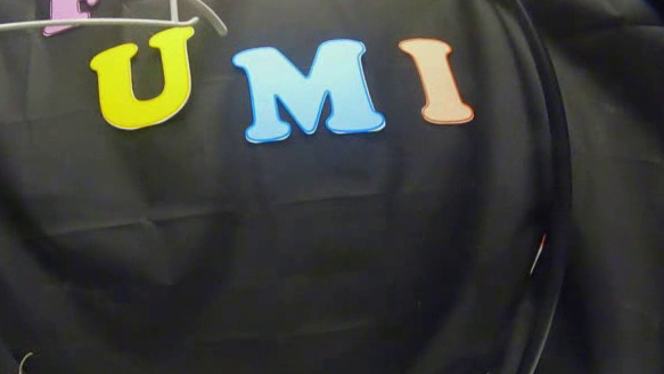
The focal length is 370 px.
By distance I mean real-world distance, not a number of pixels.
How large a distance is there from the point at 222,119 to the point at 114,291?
1.824ft

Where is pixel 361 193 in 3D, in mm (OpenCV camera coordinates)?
(73, 15, 888)

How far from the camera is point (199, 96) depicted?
2.731 feet

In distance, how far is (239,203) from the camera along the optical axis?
0.828 metres

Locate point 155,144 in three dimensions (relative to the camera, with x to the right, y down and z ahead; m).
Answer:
(-0.411, -0.132, 0.801)

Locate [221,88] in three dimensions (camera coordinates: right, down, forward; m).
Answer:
(-0.249, -0.284, 0.844)

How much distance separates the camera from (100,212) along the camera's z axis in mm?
751

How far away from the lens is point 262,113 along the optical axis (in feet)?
2.811

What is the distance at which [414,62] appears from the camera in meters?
0.938

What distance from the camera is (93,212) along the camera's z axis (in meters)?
0.747

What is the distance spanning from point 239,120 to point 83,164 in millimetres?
414

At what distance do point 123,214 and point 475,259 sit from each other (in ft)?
3.130

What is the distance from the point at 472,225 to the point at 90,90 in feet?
3.603

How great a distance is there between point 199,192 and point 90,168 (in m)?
0.296

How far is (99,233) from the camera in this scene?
2.433 ft

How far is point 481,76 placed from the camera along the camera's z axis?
96.0cm

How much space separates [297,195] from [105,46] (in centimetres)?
70.7

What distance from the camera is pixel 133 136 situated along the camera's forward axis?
2.601ft
